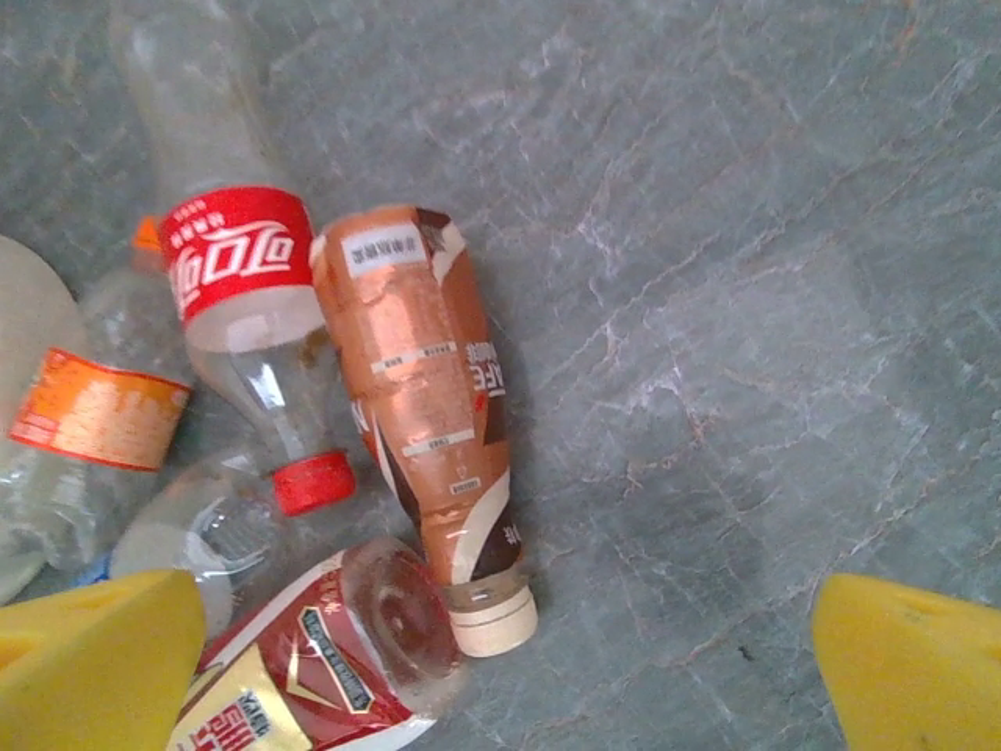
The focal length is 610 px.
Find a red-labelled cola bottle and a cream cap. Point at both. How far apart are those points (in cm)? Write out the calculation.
Red-labelled cola bottle: at (236, 258), depth ~ 22.9 cm
Cream cap: at (495, 623), depth ~ 21.7 cm
Offset across the image ~ 16.4 cm
Depth offset = 22.9 - 21.7 = 1.2 cm
Total distance = sqrt(offset across the image**2 + depth offset**2) = sqrt(16.4**2 + 1.2**2) = 16.4 cm
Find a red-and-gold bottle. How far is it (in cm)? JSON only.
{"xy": [312, 673], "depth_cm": 19.8}
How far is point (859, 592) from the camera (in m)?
0.083
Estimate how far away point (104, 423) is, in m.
0.251
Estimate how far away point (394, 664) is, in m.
0.196
